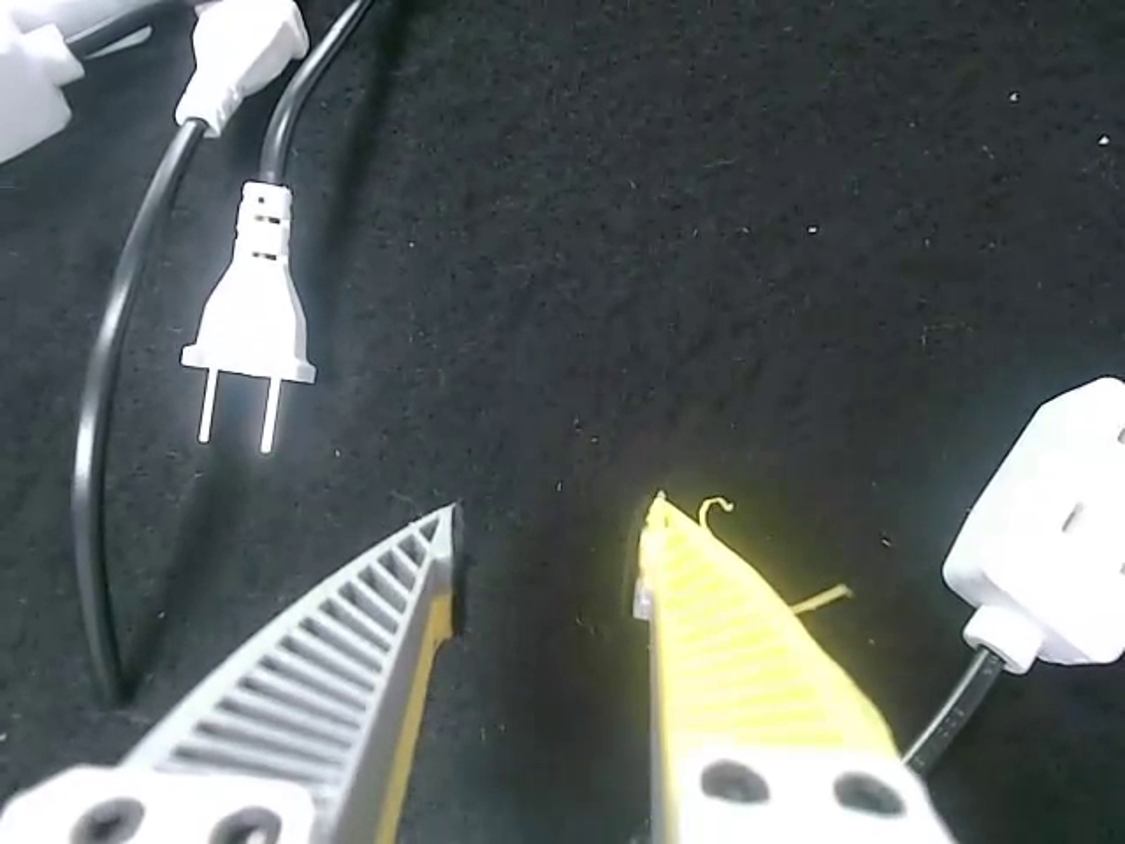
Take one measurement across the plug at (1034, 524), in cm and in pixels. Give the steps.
Actual size ≈ 4.6 cm
Opposite edges: (1034, 415), (1034, 660)
Size in the image = 660 - 415 = 245 px
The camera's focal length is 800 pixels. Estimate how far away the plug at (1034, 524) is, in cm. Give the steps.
Depth = focal length · actual size / size in the image = 800 · 4.6 / 245 = 15.0 cm
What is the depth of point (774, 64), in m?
0.19
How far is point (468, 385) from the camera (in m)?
0.17
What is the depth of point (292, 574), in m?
0.16
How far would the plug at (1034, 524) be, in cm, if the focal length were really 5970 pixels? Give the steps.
Depth = focal length · actual size / size in the image = 5970 · 4.6 / 245 = 112.1 cm
